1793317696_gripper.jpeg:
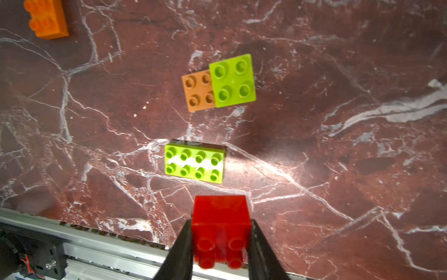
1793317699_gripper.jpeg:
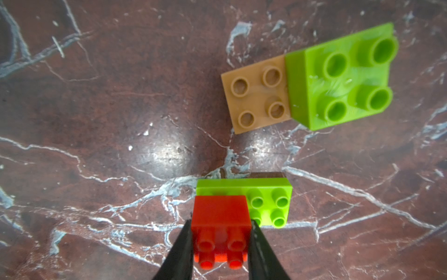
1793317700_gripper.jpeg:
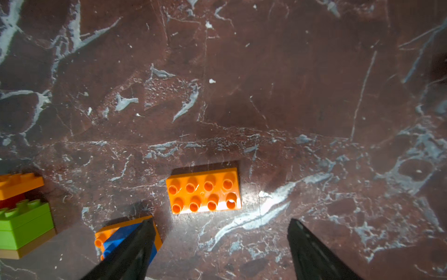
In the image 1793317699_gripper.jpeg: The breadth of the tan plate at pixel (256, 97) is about 3.1 centimetres.
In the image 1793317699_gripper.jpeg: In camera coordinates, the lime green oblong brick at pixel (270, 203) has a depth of 10.6 centimetres.
